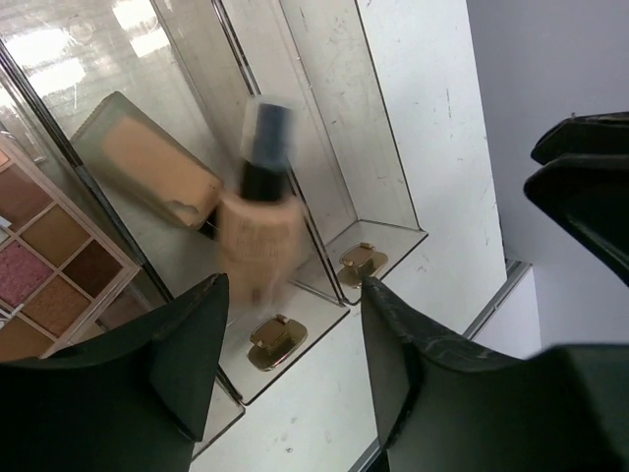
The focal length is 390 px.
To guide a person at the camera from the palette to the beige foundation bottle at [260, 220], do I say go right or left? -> right
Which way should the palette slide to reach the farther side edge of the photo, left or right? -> right
